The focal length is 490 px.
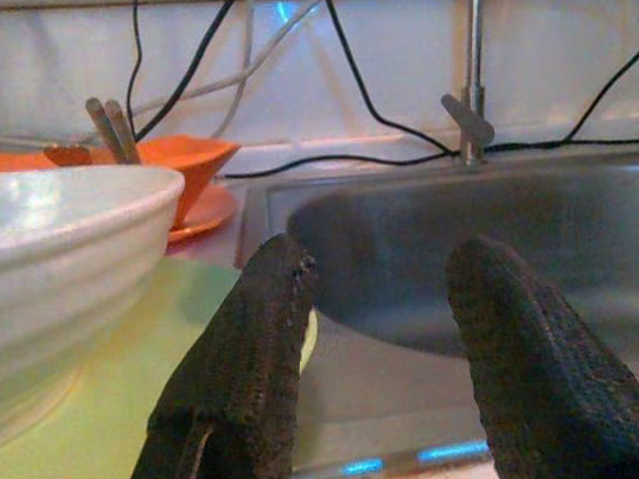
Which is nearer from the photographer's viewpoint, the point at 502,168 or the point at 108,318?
the point at 108,318

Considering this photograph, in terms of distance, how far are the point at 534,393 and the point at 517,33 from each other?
594mm

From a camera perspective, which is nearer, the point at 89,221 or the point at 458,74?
the point at 89,221

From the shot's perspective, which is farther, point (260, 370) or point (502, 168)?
point (502, 168)

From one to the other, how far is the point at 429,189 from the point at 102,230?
42.2 centimetres

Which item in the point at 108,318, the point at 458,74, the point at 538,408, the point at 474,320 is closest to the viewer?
the point at 538,408

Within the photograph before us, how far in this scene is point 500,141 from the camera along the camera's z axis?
0.585 m

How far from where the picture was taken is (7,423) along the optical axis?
0.439 feet

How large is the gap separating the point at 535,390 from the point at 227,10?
460mm

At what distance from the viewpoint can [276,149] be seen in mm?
555

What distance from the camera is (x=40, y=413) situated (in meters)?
0.144

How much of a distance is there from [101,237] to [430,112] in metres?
0.511

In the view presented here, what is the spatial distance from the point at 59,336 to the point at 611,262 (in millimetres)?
560

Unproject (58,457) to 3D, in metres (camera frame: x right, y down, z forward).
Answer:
(-0.070, 0.059, 0.133)

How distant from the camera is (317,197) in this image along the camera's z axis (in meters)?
0.463

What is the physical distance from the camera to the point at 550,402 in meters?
0.060

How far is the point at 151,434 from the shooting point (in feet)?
0.205

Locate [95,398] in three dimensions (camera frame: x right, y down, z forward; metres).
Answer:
(-0.071, 0.051, 0.157)

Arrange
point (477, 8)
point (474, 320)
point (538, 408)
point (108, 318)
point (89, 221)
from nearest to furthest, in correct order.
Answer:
point (538, 408)
point (474, 320)
point (89, 221)
point (108, 318)
point (477, 8)

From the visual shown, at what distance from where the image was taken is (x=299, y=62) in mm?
528

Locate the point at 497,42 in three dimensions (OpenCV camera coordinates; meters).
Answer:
(0.212, -0.235, 0.553)

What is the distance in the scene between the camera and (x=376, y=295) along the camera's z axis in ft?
1.646

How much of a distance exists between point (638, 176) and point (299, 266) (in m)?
0.540
